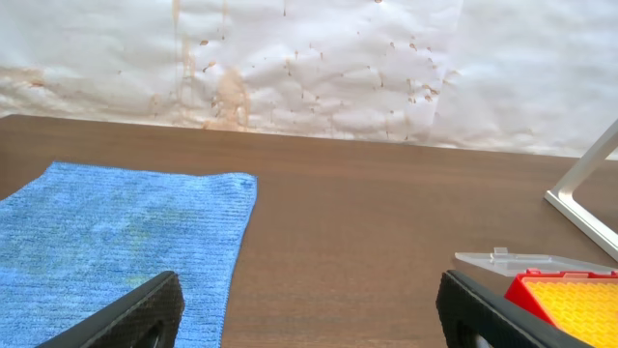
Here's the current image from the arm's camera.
**From the camera, how far is the spot at (538, 320)?
(A) 48.0 centimeters (B) 6.3 centimeters (C) 24.4 centimeters (D) 12.4 centimeters**
B

**Give the depth of the spot at (135, 102) relative to the camera.
(A) 59.0 centimeters (B) 40.6 centimeters (C) 85.7 centimeters**
A

**What is the depth value of the spot at (347, 293)?
(A) 30.2 centimeters (B) 7.4 centimeters (C) 61.0 centimeters (D) 15.0 centimeters**
A

